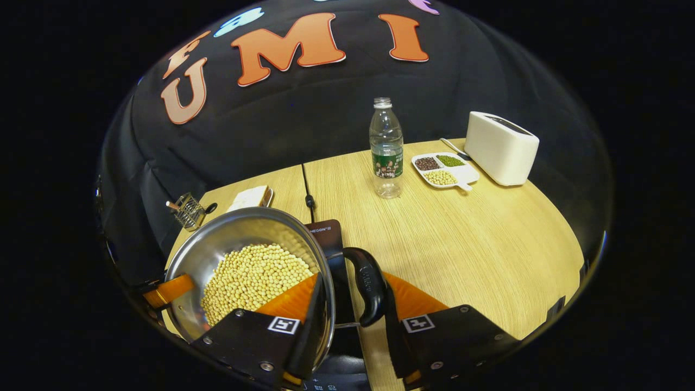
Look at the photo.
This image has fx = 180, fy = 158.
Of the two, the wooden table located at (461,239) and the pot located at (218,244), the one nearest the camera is the pot.
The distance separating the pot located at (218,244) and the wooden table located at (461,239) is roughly 39.9 cm.
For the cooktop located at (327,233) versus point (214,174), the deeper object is point (214,174).
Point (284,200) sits 41.6 cm from the camera.
